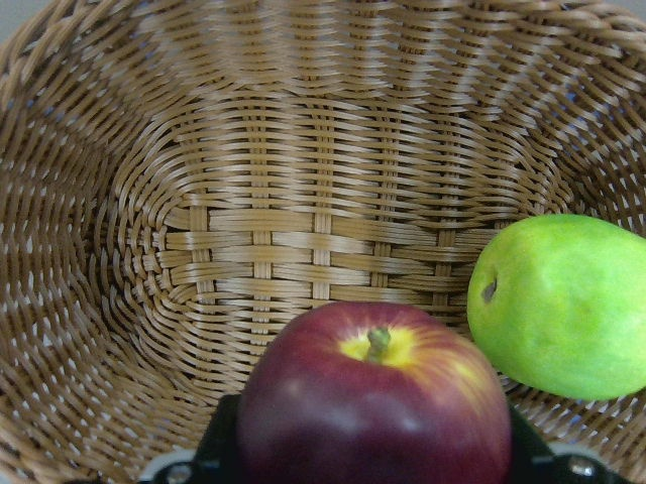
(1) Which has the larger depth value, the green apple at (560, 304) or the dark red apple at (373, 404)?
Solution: the green apple
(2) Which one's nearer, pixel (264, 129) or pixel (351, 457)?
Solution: pixel (351, 457)
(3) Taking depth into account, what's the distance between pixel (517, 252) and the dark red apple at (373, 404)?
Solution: 104 mm
